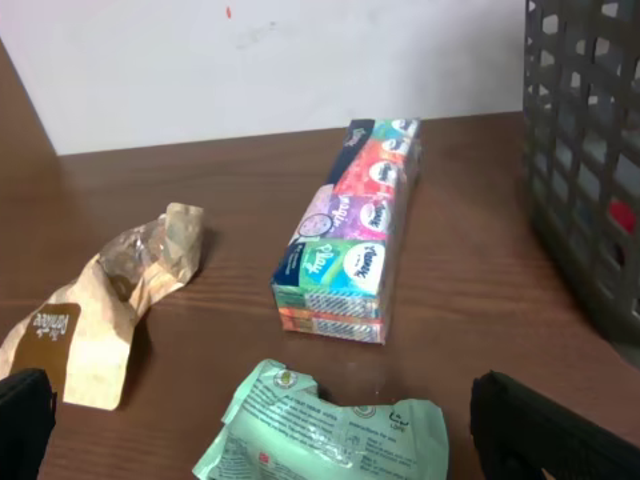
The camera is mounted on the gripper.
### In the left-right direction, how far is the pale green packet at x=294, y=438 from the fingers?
Right: 0.016 m

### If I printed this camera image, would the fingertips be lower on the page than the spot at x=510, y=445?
No

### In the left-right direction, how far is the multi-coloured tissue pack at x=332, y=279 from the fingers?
Right: 0.047 m

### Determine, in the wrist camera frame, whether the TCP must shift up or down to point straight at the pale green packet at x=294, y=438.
Down

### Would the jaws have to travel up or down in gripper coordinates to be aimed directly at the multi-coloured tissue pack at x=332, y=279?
Down

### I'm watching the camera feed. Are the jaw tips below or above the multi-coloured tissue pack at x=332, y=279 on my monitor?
Below

